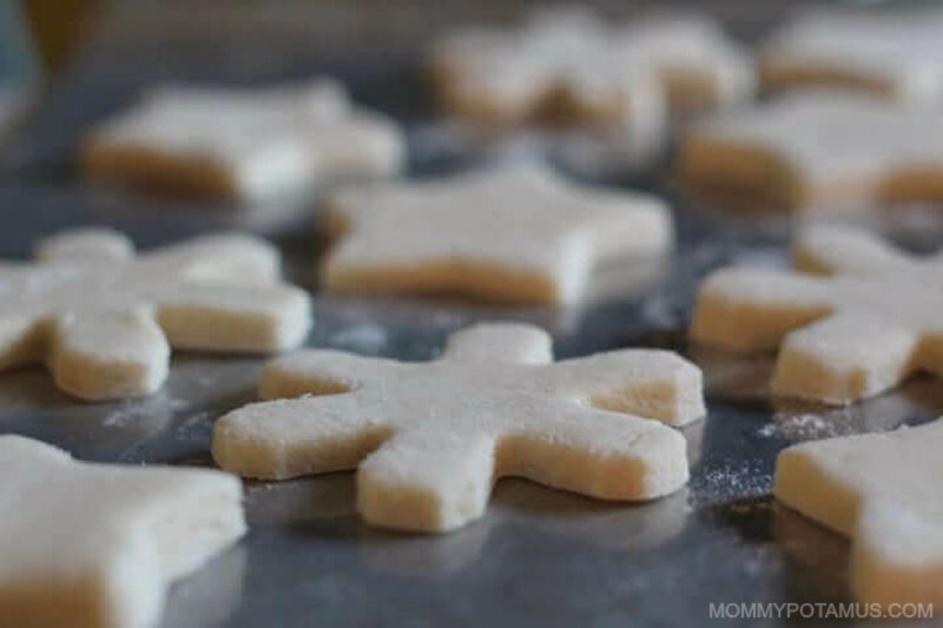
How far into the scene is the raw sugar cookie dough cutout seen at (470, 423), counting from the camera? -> Around 37.6cm
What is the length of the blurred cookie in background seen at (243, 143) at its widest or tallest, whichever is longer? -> Around 6.9cm
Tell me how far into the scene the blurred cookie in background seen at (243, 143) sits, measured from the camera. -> Around 53.9cm
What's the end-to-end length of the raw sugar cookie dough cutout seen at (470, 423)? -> Around 7.3cm
